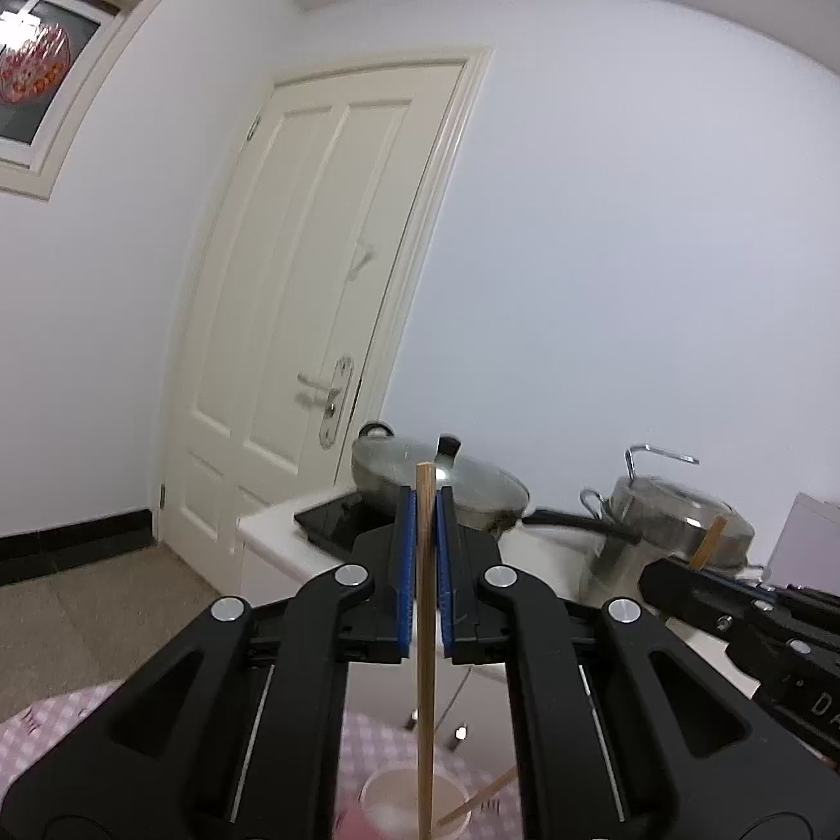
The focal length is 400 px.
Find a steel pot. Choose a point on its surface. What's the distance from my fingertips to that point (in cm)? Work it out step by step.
Where the fingertips would meet: pixel (425, 502), depth ≈ 13.1 cm
Steel pot: pixel (492, 500), depth ≈ 60.9 cm
Ahead = object depth − fingertip depth = 60.9 − 13.1 = 47.8 cm
Right of the fingertips ≈ 10.5 cm
Down from the fingertips ≈ 12.5 cm
Distance = √(ahead² + right² + down²) = √(47.8² + 10.5² + 12.5²) = 50.5 cm
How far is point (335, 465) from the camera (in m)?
1.047
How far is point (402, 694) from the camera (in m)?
0.439
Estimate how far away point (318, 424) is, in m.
1.068
